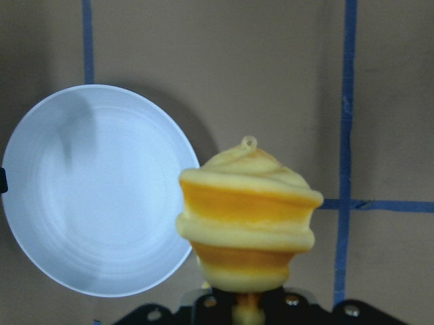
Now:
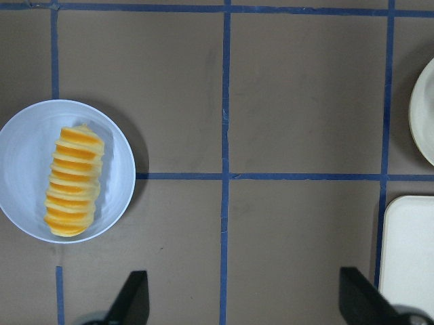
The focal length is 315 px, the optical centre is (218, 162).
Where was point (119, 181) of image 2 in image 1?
[179, 206]
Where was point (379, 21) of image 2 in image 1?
out of view
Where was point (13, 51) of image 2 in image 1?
[33, 19]
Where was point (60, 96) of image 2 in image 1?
[95, 79]
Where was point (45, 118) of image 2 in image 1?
[75, 114]
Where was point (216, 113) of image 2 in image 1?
[332, 102]
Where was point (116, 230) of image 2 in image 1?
[173, 278]
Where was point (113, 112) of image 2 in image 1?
[171, 103]
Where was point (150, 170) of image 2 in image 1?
hidden
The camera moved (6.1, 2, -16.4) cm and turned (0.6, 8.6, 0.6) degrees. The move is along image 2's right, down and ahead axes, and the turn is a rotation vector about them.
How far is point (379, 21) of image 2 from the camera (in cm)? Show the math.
Same point in image 1: out of view, so can't triangulate
Depth by eye ≈ 45.5 cm
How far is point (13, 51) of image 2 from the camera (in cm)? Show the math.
Same point in image 1: (33, 19)
Lens distortion: small
Corrected for the turn = (33, 19) rotated by (-0.6, -8.6, -0.6) degrees = (-38, 10)
Disparity in x = -38 - 13 = -51 px
Pixels from centre = -38 - 218 = -256 px
Depth = (focal length · move right - pixels from centre · move ahead) / disparity = (315 · 6.1 - (-256) · (-16.4)) / (-51) = (1921.5 - 4198.4) / (-51) = -2276.9 / (-51) = 44.6 cm
